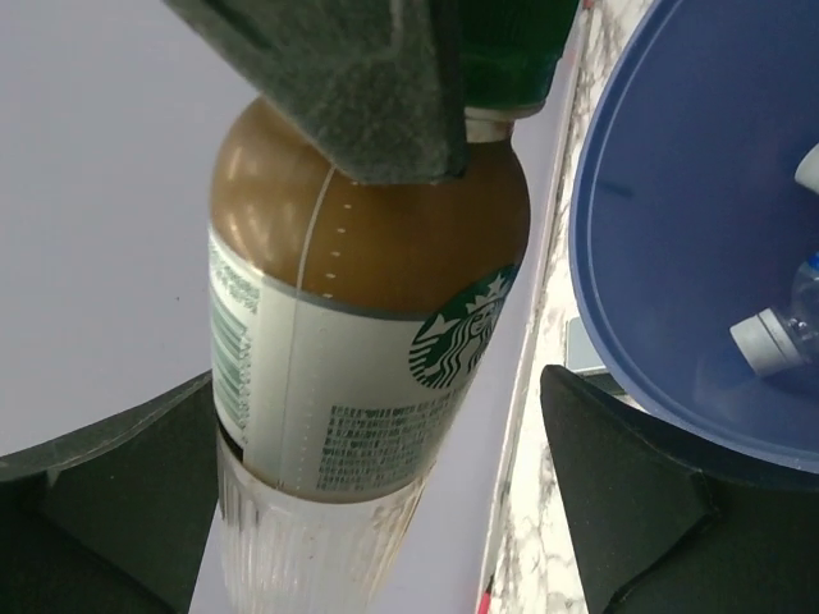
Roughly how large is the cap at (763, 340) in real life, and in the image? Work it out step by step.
Actual size ~ 2.9 cm
Endpoints: (749, 318), (781, 370)
Apparent size = sqrt((781 - 749)**2 + (370 - 318)**2) = 61 px
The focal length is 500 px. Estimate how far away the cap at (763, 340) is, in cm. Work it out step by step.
Depth = focal length * actual size / apparent size = 500 * 2.9 / 61 = 23.8 cm
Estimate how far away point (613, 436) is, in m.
0.10
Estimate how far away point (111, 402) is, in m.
0.59
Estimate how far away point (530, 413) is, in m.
0.73
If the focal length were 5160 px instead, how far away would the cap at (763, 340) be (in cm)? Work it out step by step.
Depth = focal length * actual size / apparent size = 5160 * 2.9 / 61 = 245.3 cm
